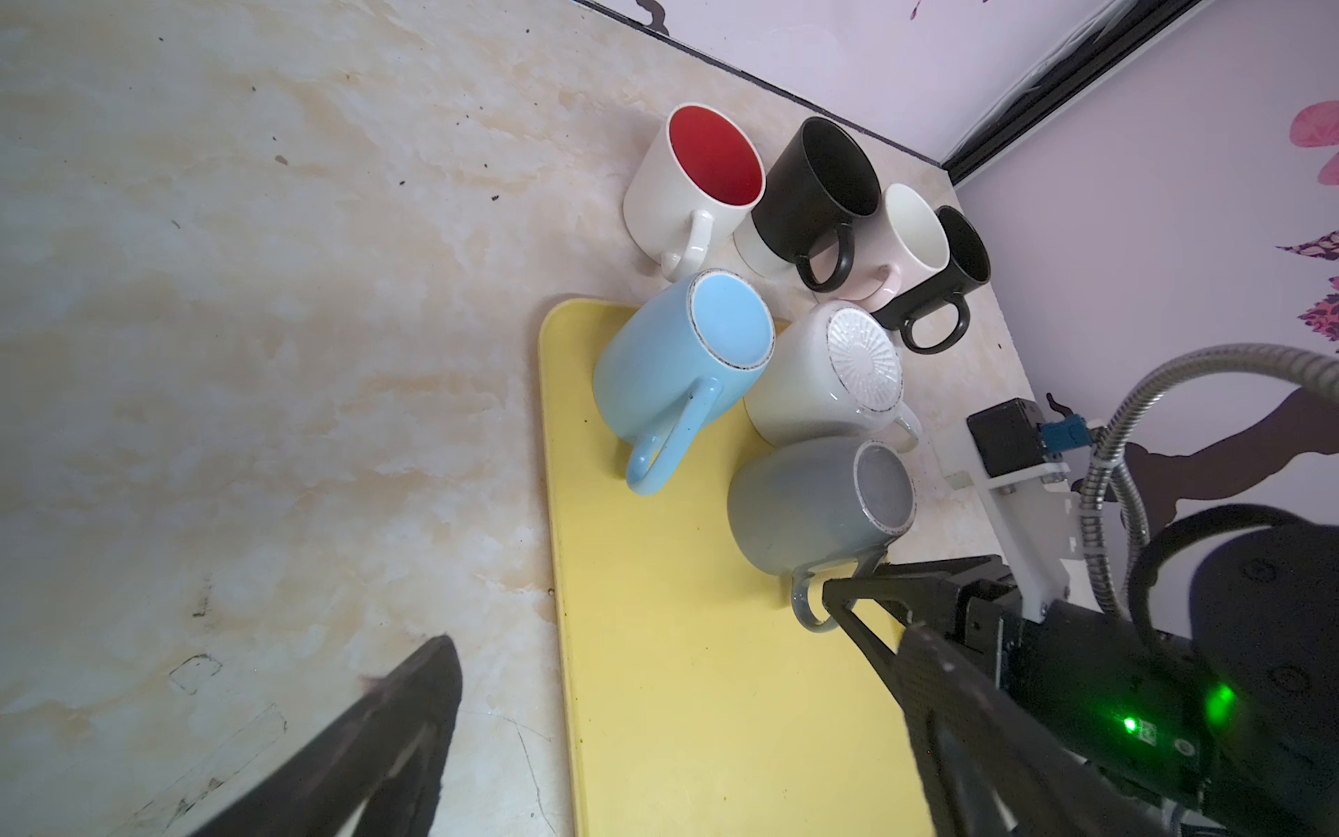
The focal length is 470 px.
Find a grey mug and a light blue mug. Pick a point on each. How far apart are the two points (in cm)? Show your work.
Grey mug: at (820, 503), depth ≈ 27.7 cm
Light blue mug: at (685, 356), depth ≈ 24.0 cm
Difference in the image plane ≈ 11.3 cm
Depth difference = 27.7 − 24.0 = 3.7 cm
Total distance = √(difference in the image plane² + depth difference²) = √(11.3² + 3.7²) = 11.9 cm
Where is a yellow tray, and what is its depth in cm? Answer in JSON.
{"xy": [736, 727], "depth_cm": 28.6}
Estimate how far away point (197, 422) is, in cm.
21.1
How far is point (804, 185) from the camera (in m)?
0.35
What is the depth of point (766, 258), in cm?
41.9
